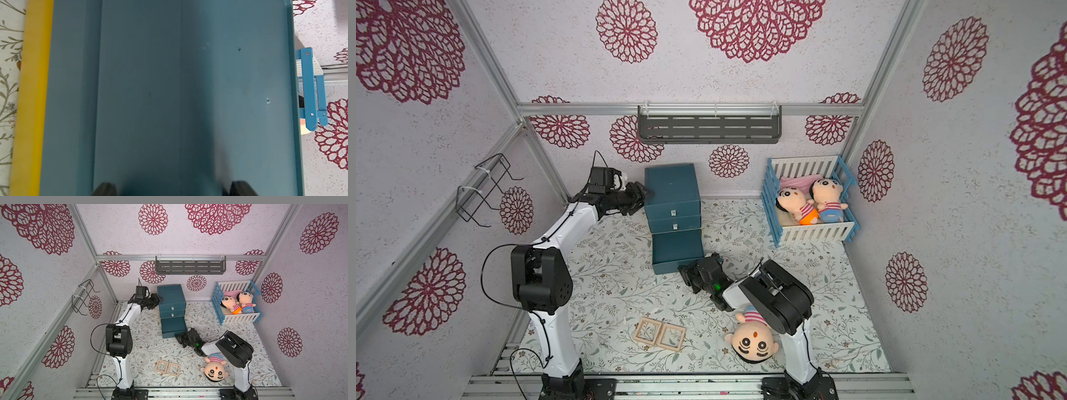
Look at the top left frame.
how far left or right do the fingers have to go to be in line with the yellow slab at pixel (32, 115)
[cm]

Left by 11.7 cm.

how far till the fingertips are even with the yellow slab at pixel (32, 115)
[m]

0.074 m.

